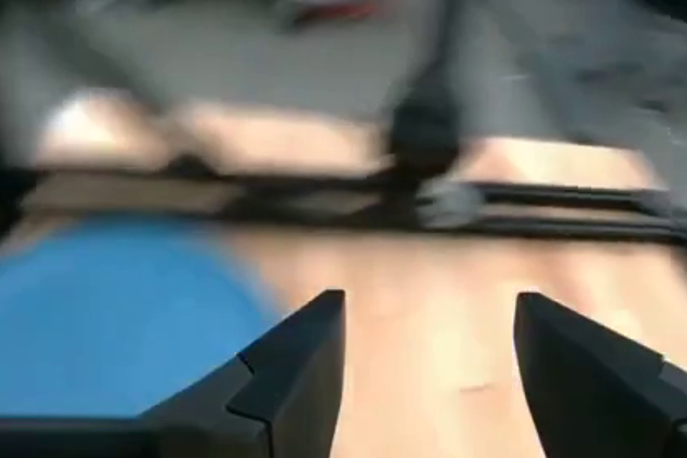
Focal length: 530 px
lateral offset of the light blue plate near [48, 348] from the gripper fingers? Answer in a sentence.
I'd say 255 millimetres left.

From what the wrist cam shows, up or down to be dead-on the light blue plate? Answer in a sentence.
The gripper should go down.

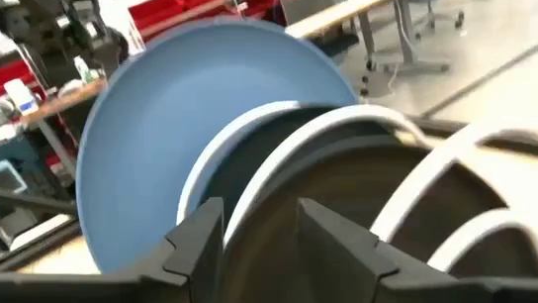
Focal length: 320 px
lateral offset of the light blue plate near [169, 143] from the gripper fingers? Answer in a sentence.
I'd say 58 millimetres left.

